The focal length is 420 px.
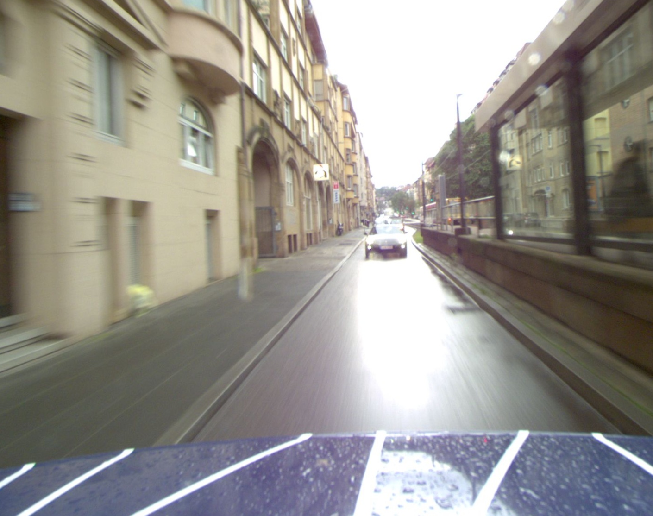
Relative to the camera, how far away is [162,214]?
865 centimetres

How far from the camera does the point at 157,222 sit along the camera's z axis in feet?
27.8

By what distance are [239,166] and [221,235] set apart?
96.8 inches

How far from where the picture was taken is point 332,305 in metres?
8.48

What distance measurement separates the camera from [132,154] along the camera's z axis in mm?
7599

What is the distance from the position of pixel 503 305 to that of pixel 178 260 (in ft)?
21.3

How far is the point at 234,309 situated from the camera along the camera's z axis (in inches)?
326

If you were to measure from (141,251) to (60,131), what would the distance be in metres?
2.77

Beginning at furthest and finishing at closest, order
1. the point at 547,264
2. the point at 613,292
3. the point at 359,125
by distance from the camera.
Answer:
the point at 359,125 → the point at 547,264 → the point at 613,292

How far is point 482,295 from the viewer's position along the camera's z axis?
7.79 m

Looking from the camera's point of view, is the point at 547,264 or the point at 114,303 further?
the point at 114,303

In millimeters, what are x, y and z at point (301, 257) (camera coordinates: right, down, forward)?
(-941, -64, 18897)

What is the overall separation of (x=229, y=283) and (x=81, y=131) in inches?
238

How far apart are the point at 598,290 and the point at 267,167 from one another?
50.2ft

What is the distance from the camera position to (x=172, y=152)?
903 cm

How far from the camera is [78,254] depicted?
6173 mm

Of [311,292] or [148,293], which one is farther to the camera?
[311,292]

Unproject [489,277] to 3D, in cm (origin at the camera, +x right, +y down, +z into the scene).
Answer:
(339, 40, 835)

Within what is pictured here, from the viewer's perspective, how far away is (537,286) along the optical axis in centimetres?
526

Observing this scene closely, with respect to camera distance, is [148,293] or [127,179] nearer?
[127,179]

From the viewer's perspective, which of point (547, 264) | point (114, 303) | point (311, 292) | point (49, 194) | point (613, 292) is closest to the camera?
point (613, 292)

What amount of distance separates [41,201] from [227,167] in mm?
6434

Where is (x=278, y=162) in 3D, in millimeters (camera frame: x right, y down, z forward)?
(-1805, -3885, 17103)
